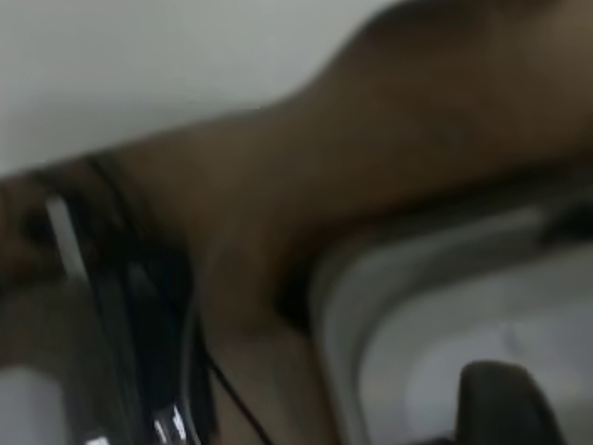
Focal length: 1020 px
estimated 3D distance, point x=69, y=116 to point x=148, y=66: 3.6 cm.
point x=215, y=67 depth: 39.8 cm.
point x=54, y=94–point x=154, y=46 distance: 4.3 cm.
point x=54, y=94 z-depth: 39.2 cm.
true distance point x=128, y=96 to point x=215, y=67: 3.6 cm.
point x=253, y=56 z-depth: 39.9 cm.
